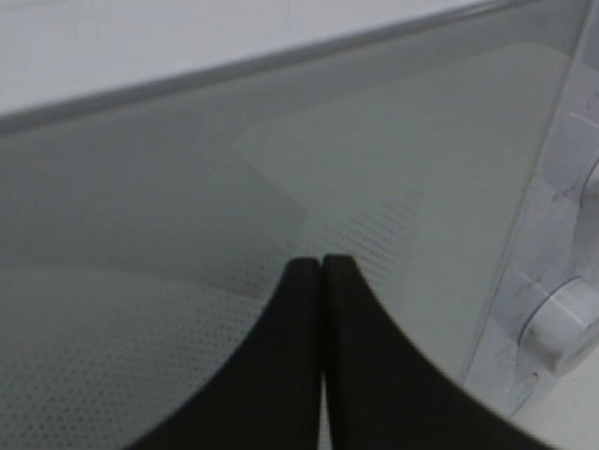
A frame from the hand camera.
Query: Which is farther out, pixel <299, 269> or pixel <293, 332>?
Result: The more distant is pixel <299, 269>.
Query: how far is it pixel <293, 332> to pixel <322, 117>
Roughly is fine.
Result: Straight line: 4 cm.
Query: If I'm looking through this camera, how far away is pixel <322, 117>? Roughly is fine.
Result: 11 cm, roughly.
Query: Depth reading at pixel <501, 119>? Roughly is fine.
Result: Somewhere near 14 cm.
Query: need distance pixel <299, 269> to pixel <103, 341>
Roughly is fine.
Result: Looks like 4 cm.
Query: Quick one: depth of pixel <263, 185>? Roughly is fine.
Result: Around 11 cm.
